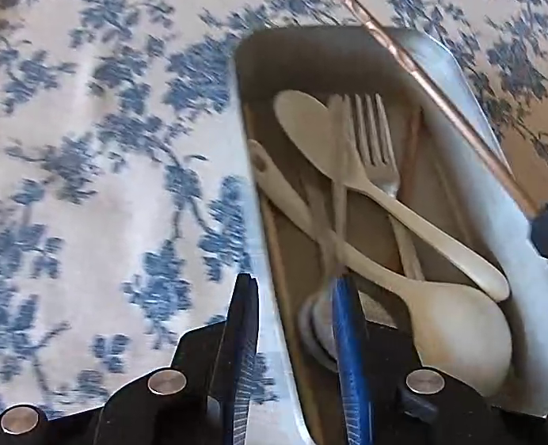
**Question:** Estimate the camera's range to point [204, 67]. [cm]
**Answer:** From where the picture was taken, point [204, 67] is about 29.0 cm away.

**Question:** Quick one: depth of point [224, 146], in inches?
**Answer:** From the lens, point [224, 146] is about 10.4 in away.

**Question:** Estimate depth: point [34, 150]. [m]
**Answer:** Looking through the camera, point [34, 150] is about 0.248 m away.

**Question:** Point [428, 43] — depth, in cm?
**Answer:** Point [428, 43] is at a depth of 24.9 cm.

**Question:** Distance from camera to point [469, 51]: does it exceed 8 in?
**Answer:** Yep.

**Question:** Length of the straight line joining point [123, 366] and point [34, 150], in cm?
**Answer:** The direct distance between point [123, 366] and point [34, 150] works out to 13.2 cm.

